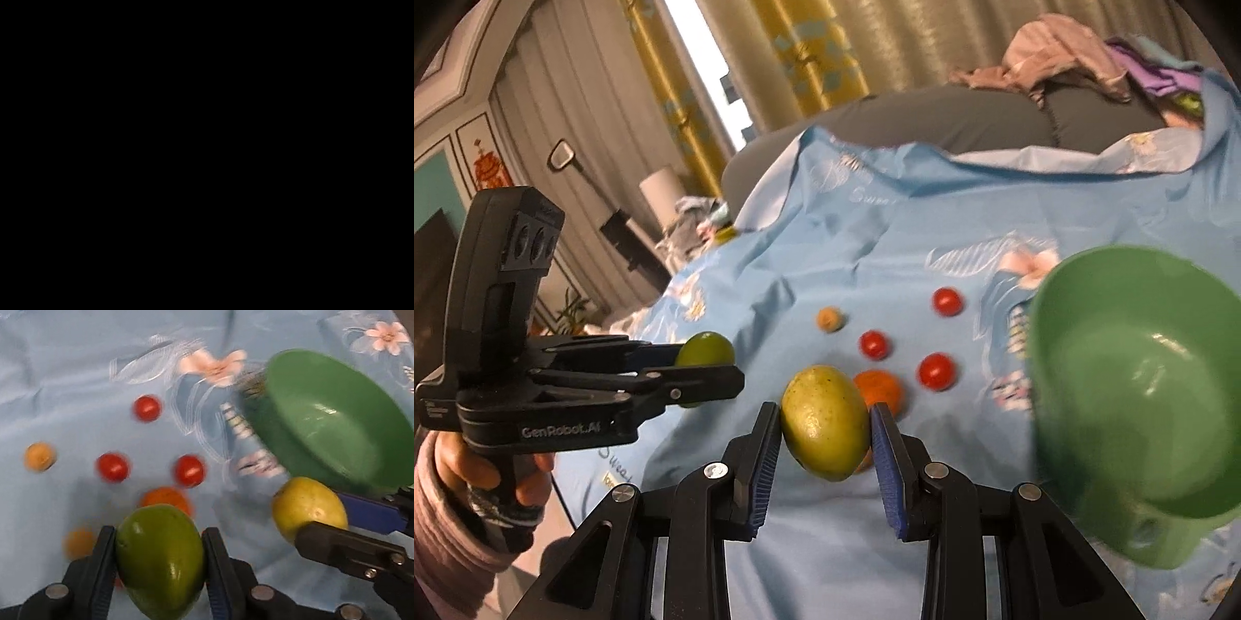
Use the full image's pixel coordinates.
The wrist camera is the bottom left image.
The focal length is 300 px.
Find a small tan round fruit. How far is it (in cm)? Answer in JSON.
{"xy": [39, 456], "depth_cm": 24.5}
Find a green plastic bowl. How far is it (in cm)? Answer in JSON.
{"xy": [381, 425], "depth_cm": 30.6}
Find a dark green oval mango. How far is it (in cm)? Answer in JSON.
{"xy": [160, 564], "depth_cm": 9.5}
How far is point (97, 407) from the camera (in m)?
0.31
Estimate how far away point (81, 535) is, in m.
0.21
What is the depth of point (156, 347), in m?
0.35
